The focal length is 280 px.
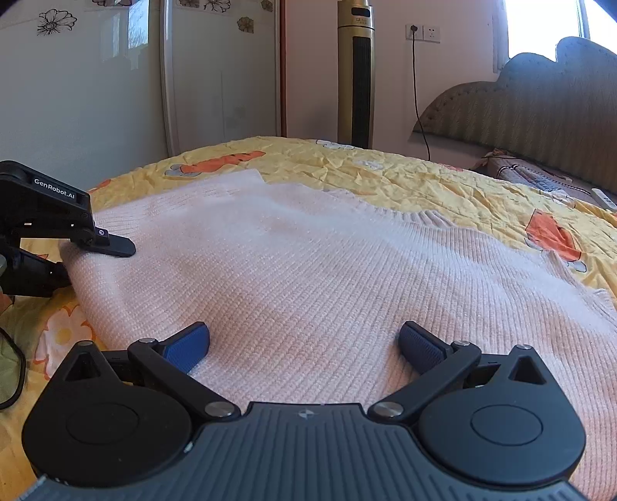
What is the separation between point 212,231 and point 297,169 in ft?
0.963

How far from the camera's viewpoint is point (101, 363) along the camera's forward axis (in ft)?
0.216

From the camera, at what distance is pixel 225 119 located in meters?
1.111

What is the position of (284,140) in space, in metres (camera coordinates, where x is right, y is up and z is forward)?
(-0.053, 0.315, 0.731)

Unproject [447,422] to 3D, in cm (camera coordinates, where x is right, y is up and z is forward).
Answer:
(3.1, -3.6, 4.9)

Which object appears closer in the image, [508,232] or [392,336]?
[392,336]

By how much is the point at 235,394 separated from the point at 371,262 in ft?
0.403

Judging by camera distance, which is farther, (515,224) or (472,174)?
(472,174)

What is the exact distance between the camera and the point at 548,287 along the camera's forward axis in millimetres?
164

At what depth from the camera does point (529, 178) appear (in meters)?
0.678

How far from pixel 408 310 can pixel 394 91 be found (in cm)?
135.1

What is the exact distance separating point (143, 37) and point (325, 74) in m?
0.937

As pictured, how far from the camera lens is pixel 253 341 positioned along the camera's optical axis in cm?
12.2

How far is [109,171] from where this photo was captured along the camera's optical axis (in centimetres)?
73.8

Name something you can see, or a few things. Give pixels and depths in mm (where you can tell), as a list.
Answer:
- yellow quilt (424, 177): 460 mm
- gold tower fan (357, 73): 812 mm
- white remote (604, 199)
- pale pink knit sweater (309, 270): 162 mm
- grey padded headboard (540, 108)

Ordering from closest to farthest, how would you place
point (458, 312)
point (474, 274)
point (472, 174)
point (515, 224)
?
point (458, 312) < point (474, 274) < point (515, 224) < point (472, 174)

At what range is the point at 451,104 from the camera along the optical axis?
3.453 feet

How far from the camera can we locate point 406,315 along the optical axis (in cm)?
14.6
